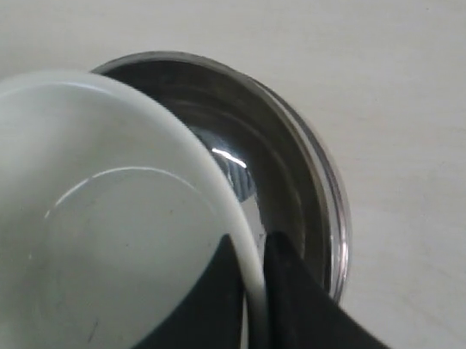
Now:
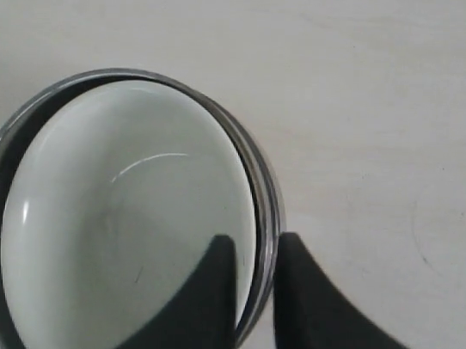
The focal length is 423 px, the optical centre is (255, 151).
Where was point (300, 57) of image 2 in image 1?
[361, 29]
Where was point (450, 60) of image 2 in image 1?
out of view
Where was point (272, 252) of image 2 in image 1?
[339, 259]
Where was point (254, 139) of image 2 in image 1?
[311, 126]
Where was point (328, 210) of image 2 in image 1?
[399, 204]
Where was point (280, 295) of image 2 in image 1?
on the gripper
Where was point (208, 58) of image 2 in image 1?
[256, 37]
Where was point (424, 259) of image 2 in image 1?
out of view
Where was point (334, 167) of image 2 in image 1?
[405, 155]
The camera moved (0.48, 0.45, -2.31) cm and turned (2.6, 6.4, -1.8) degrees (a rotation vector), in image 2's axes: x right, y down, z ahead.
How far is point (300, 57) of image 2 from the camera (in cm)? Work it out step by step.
In image 1: (361, 29)
Lens distortion: small
Without the rotation = (361, 29) rotated by (-2.6, -6.4, 1.8) degrees = (314, 54)
Parallax in x = 314 - 300 = 14 px
Pixels from centre = 314 - 255 = 59 px
Depth = (focal length · move right - pixels from centre · move ahead) / parallax = (423 · 0.48 - 59 · (-2.31)) / 14 = (203.04 - (-136.29)) / 14 = 339.33 / 14 = 24.2 cm
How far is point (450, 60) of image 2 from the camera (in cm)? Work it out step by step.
In image 1: out of view, so can't triangulate
Depth by eye ≈ 22.5 cm
